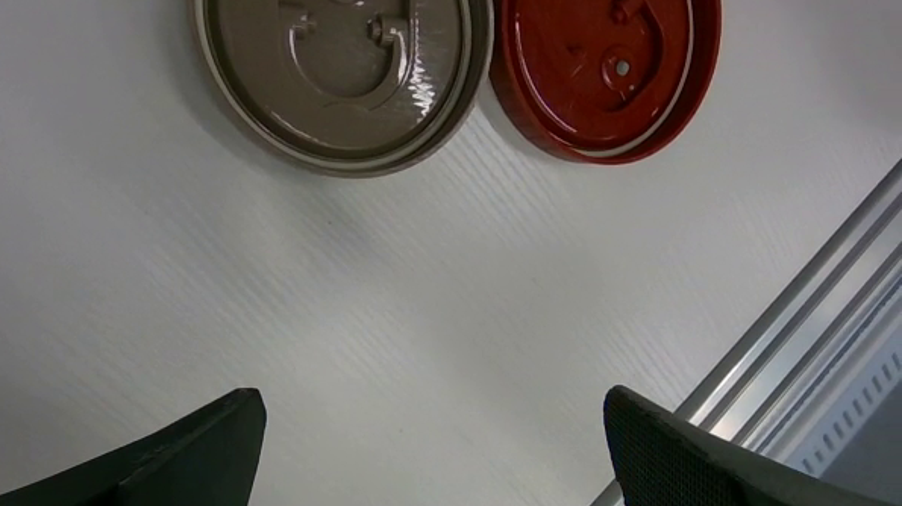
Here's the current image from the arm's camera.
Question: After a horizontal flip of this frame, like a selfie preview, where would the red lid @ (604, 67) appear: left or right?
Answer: left

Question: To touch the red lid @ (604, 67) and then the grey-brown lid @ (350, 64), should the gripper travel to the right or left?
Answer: left

